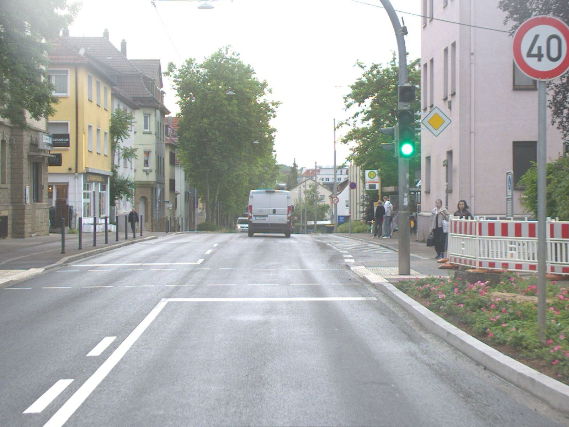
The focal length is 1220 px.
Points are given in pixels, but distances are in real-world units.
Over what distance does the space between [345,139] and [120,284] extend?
163 ft

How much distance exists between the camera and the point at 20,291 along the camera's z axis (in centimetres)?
1954

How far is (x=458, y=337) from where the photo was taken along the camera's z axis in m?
12.2

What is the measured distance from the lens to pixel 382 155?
2634 inches

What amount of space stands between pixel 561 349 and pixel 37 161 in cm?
4190

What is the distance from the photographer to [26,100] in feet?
142

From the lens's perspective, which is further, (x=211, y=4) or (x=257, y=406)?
(x=211, y=4)

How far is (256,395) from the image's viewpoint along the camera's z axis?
9106 millimetres

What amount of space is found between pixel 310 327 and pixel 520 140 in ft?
86.4

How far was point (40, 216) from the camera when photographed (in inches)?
1980

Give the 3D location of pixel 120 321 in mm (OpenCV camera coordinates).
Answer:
(-1933, 1269, 14387)

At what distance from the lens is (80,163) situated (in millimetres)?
65633

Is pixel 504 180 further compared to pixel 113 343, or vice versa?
pixel 504 180

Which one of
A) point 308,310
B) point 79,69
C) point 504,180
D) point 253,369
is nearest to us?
point 253,369

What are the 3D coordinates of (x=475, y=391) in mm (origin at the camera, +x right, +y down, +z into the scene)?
(1432, 1329, 9122)

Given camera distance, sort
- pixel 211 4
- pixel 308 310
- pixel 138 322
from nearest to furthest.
pixel 138 322
pixel 308 310
pixel 211 4

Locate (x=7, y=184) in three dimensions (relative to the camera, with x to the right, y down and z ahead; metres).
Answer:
(-9.81, -1.01, 43.31)

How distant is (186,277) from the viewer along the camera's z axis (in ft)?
73.4

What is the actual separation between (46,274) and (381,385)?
15.0 metres

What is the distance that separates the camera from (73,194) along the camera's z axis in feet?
217

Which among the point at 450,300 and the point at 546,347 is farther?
the point at 450,300

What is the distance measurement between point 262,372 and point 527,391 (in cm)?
222

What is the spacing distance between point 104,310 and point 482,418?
841 centimetres
